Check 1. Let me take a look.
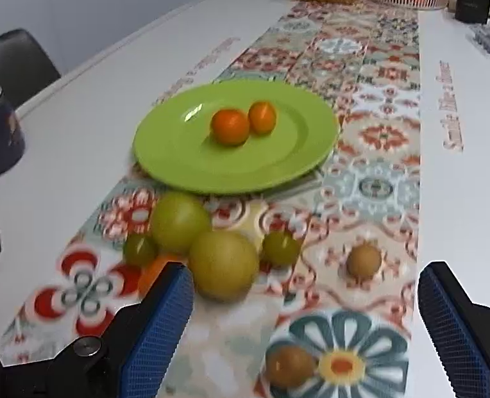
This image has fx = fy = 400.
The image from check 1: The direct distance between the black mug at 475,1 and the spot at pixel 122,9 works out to 124.1 centimetres.
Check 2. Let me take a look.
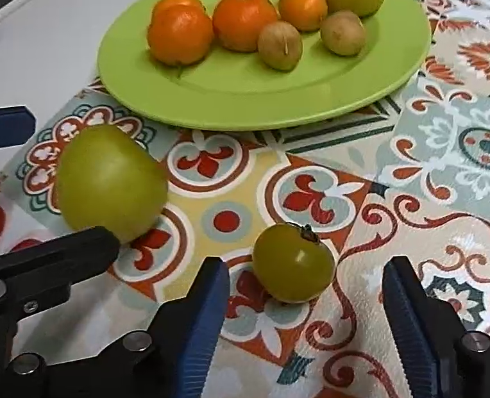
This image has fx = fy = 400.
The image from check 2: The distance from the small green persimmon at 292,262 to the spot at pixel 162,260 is 6.1 centimetres.
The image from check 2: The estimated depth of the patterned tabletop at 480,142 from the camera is 17.5 centimetres.
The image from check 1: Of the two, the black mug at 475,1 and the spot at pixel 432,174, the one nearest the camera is the spot at pixel 432,174.
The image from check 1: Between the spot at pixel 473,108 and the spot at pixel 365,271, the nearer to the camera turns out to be the spot at pixel 365,271.
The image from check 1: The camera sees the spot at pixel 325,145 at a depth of 37.8 centimetres.
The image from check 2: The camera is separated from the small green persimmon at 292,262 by 12.9 centimetres.
